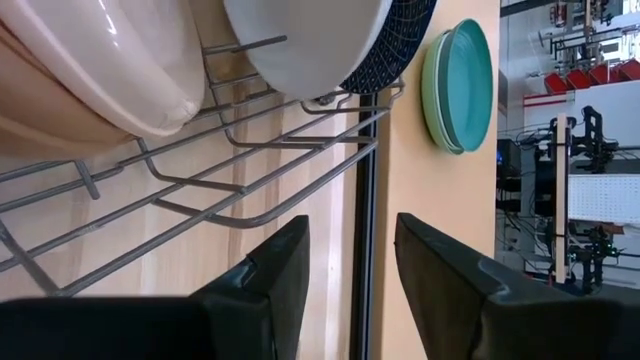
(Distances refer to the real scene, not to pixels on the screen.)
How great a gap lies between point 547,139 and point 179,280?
3.12m

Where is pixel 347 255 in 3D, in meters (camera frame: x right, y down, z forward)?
(0.037, 0.101, 0.429)

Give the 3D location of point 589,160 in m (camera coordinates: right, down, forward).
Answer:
(2.168, -0.148, 2.584)

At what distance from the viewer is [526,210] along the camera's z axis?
2.87m

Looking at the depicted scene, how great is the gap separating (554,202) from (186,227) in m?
3.00

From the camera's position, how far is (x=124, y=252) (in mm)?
227

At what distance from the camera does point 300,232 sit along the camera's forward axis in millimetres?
89

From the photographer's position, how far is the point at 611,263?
8.277ft

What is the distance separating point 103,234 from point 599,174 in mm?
3050

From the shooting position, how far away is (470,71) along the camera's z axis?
70.4 cm

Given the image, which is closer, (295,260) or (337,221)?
(295,260)

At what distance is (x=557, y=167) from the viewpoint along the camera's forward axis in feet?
8.05

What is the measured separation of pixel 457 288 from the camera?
69mm

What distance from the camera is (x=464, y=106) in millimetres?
699

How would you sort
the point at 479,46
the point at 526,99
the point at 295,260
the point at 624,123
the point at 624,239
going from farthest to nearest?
1. the point at 526,99
2. the point at 624,123
3. the point at 624,239
4. the point at 479,46
5. the point at 295,260

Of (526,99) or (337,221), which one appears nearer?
(337,221)

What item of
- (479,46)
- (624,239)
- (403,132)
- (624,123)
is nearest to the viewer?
(403,132)

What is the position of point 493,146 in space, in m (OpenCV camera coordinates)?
(0.570, -0.107, 1.060)

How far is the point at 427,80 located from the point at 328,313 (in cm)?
42.8

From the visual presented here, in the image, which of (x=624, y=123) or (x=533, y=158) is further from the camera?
(x=624, y=123)

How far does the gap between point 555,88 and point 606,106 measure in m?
0.62

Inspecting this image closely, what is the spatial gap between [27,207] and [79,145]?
123 mm

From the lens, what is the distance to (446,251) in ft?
0.25
